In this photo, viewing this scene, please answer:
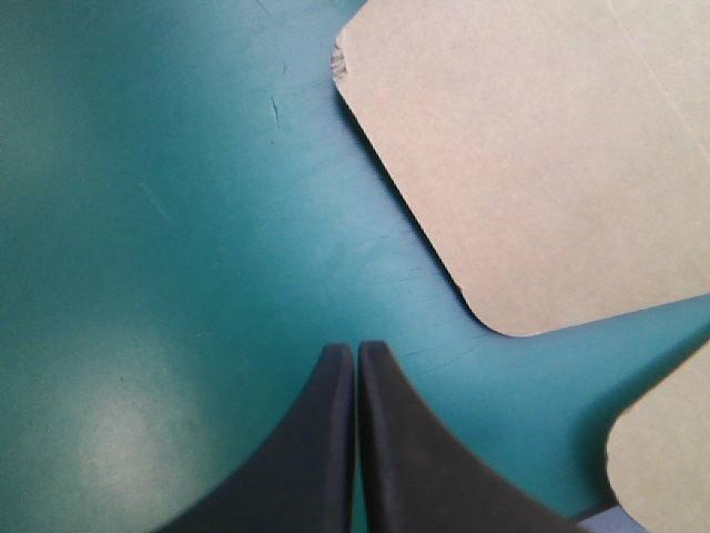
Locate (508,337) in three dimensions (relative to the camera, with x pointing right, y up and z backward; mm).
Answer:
(50, -31, -176)

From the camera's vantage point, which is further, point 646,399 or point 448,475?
point 646,399

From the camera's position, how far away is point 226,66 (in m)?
0.19

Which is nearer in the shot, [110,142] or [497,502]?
[497,502]

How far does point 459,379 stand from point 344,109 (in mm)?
98

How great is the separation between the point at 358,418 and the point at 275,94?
4.88 inches

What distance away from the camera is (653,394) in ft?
0.56

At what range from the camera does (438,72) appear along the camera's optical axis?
0.624 feet

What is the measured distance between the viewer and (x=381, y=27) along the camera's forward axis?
0.633 feet

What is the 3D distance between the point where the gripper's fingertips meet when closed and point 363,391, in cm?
2.3

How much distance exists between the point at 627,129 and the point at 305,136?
0.11m

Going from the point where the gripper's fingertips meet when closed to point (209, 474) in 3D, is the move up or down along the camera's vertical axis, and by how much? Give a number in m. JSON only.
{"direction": "down", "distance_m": 0.041}

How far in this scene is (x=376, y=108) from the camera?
0.19 metres

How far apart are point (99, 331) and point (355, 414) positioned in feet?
0.37

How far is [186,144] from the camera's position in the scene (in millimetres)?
188

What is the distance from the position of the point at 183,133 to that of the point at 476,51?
0.10 metres

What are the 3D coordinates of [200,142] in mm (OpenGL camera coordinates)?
(-51, 33, -188)

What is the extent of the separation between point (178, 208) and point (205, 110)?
3.5cm

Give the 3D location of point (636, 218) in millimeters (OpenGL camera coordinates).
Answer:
(92, 7, -179)

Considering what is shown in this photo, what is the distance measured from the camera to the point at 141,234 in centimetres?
18.3

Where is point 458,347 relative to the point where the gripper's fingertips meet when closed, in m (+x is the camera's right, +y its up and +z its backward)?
(0.033, -0.003, -0.055)

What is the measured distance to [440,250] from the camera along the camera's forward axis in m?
0.18

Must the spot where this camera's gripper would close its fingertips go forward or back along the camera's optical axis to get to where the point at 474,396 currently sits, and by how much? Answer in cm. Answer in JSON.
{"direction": "forward", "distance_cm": 5.3}

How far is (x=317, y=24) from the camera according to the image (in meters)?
0.20

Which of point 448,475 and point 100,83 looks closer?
point 448,475
